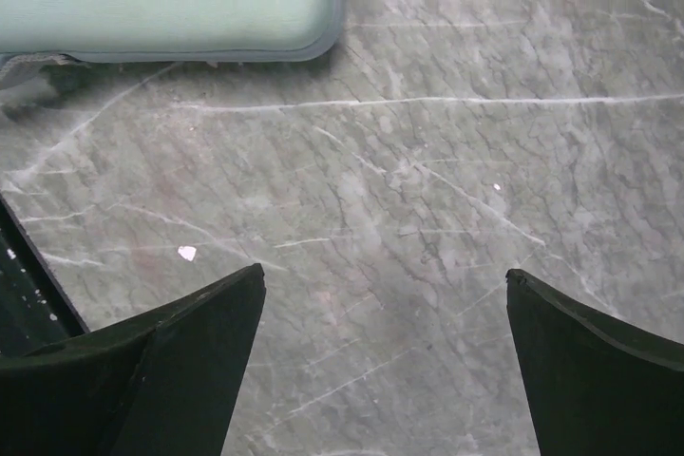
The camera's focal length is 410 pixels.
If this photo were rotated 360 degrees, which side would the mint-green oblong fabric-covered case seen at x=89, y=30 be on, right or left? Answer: Left.
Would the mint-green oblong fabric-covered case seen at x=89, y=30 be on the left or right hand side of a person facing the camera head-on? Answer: Right.
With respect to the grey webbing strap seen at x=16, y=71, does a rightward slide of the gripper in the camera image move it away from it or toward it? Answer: Away from it.
